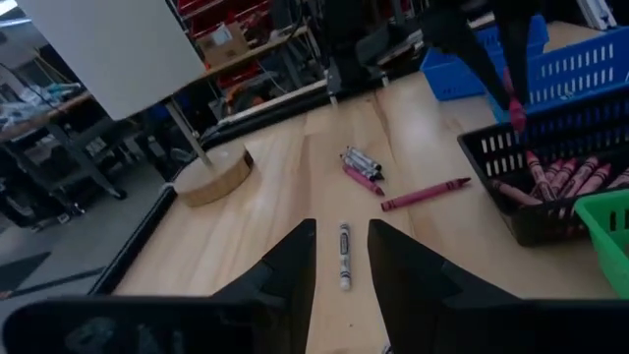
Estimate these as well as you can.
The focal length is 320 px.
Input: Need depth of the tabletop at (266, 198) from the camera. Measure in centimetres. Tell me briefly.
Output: Looks like 45.2 centimeters.
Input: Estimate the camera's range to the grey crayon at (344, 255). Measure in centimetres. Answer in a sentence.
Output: I'd estimate 30.2 centimeters.
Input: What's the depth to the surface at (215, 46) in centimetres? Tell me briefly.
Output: About 251.7 centimeters.
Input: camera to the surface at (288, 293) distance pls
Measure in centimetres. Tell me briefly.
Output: 5.9 centimeters from the camera.
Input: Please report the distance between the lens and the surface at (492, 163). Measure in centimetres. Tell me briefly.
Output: Around 29.4 centimeters.
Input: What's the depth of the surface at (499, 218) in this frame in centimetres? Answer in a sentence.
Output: It's about 26.8 centimeters away.
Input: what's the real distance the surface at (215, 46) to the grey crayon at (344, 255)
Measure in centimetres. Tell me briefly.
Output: Just about 262.0 centimeters.
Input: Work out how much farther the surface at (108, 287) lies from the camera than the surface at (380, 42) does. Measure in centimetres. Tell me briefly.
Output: Approximately 12.7 centimeters.
